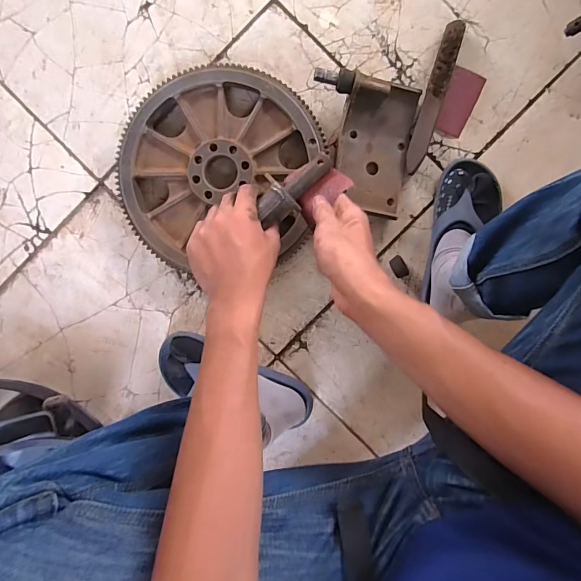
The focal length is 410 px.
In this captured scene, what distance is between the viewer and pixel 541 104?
22.83 inches

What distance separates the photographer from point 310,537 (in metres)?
0.378

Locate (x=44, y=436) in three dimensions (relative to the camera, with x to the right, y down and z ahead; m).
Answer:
(-0.342, 0.201, 0.636)

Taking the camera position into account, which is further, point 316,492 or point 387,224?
point 387,224

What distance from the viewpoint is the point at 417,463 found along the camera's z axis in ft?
1.333

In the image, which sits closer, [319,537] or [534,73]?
[319,537]

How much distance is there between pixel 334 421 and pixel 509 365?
0.436 meters

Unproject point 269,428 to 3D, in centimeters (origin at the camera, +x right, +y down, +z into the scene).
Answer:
(-2.3, 17.8, 56.3)

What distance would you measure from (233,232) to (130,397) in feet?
1.499

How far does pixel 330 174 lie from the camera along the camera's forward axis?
0.420 metres

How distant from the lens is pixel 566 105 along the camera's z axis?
577 mm

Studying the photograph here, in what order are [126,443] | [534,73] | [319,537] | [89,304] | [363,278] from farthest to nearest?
[89,304]
[534,73]
[126,443]
[319,537]
[363,278]

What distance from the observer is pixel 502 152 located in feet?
1.962

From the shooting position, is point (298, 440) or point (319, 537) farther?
point (298, 440)

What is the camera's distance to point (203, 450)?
1.066 feet

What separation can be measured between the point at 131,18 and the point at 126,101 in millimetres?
132

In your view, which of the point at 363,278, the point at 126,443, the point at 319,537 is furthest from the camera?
the point at 126,443

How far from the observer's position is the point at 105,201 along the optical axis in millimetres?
692

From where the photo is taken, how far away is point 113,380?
73.3 cm

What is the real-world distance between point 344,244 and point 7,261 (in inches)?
25.21

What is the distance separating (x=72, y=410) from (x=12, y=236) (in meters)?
0.307

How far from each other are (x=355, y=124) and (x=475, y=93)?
197mm

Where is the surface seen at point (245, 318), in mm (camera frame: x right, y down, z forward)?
(-39, 23, 377)
